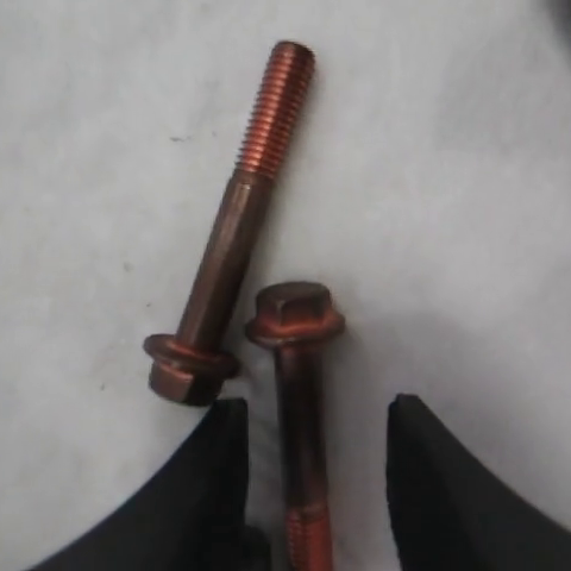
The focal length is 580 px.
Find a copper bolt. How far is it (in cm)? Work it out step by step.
Position in the image: (296, 358)
Opposite edges: (285, 523), (297, 282)
Size in the image = sqrt((297 - 285)^2 + (523 - 282)^2) = 241 px
Real size ≈ 4.9 cm
Distance = focal length * real size / size in the image = 580 * 4.9 / 241 = 11.8 cm
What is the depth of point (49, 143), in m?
0.123
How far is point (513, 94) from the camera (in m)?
0.120
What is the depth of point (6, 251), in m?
0.126
